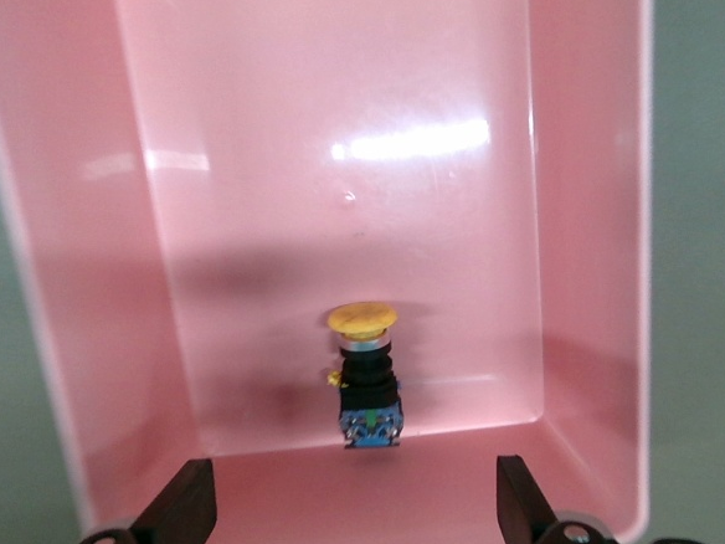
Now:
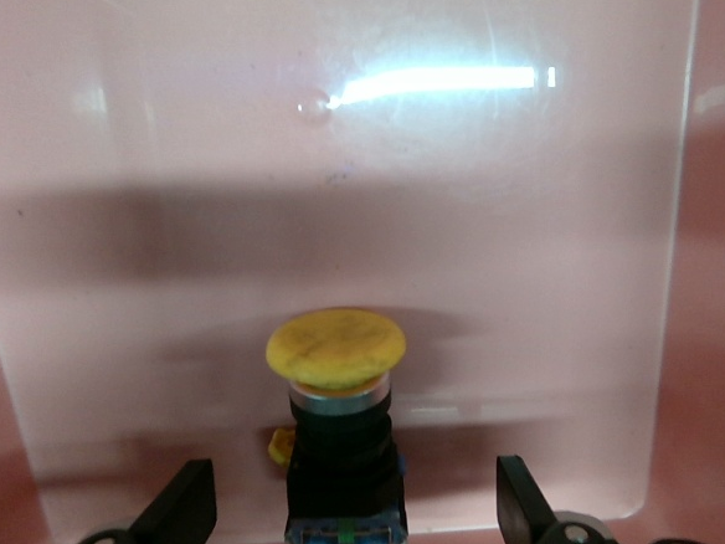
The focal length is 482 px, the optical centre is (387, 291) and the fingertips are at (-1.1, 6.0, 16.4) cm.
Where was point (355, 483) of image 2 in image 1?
[374, 389]
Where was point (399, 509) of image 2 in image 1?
[398, 406]
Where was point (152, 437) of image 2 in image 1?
[260, 378]
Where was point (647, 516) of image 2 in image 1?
[546, 420]
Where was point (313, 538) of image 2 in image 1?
[353, 423]
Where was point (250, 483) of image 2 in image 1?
[316, 404]
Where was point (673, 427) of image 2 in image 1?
[553, 373]
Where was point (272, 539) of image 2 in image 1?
[328, 440]
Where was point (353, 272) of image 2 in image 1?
[368, 283]
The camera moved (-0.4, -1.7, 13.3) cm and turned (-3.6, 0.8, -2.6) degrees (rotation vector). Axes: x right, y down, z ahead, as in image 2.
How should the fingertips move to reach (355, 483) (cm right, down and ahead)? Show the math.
Same point in image 1: (374, 389)
Lens distortion: small
Corrected for the turn = (374, 389) rotated by (3.6, -0.8, 2.6) degrees = (364, 357)
Disparity in y = 357 - 483 = -126 px
Pixels from centre = 357 - 291 = 66 px
Depth = (focal length * move down - pixels from centre * move ahead) / disparity = (482 * (-1.7) - 66 * 13.3) / (-126) = (-819.4 - 877.8) / (-126) = -1697.2 / (-126) = 13.5 cm
Right of the camera = (x - centre x) * depth / focal length = (355 - 387) * 13.5 / 482 = -0.9 cm
Down from the camera = (y - centre y) * depth / focal length = (483 - 291) * 13.5 / 482 = 5.4 cm
From the fingertips = (right, down, depth) - fingertips = (-0.9, 5.4, 13.5) - (-1.1, 6.0, 16.4) = (0.2, -0.6, -2.9) cm
Is that point where the fingertips would close? maybe
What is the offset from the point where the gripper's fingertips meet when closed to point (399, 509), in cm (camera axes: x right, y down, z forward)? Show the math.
Same point in image 1: (398, 406)
Lens distortion: small
Corrected for the turn = (398, 406) rotated by (3.6, -0.8, 2.6) degrees = (387, 375)
Disparity in y = 375 - 509 = -134 px
Pixels from centre = 375 - 291 = 84 px
Depth = (focal length * move down - pixels from centre * move ahead) / disparity = (482 * (-1.7) - 84 * 13.3) / (-134) = (-819.4 - 1117.2) / (-134) = -1936.6 / (-134) = 14.5 cm
Right of the camera = (x - centre x) * depth / focal length = (399 - 387) * 14.5 / 482 = 0.4 cm
Down from the camera = (y - centre y) * depth / focal length = (509 - 291) * 14.5 / 482 = 6.6 cm
From the fingertips = (right, down, depth) - fingertips = (0.4, 6.6, 14.5) - (-1.1, 6.0, 16.4) = (1.5, 0.6, -1.9) cm
Is that point where the fingertips would close? yes
